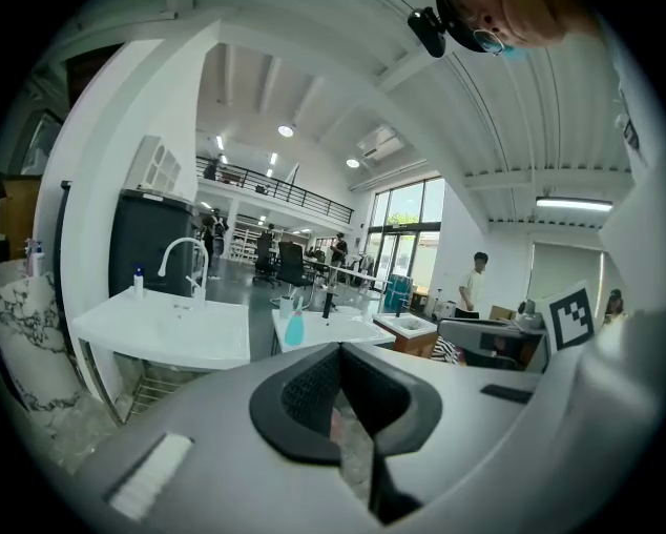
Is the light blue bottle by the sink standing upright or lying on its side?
Standing upright
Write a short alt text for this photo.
A wide-angle gripper view of white sinks in a bright, high-ceilinged workspace with people and office chairs in the background.
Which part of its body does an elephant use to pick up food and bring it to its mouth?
An elephant uses its trunk to pick up food and bring it to its mouth.
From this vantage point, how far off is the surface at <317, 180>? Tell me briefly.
I'd estimate 5.99 metres.
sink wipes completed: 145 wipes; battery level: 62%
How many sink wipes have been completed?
145 sink wipes have been completed.
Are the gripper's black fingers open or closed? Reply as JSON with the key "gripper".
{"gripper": "closed"}
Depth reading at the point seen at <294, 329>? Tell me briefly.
Looks like 0.62 metres.
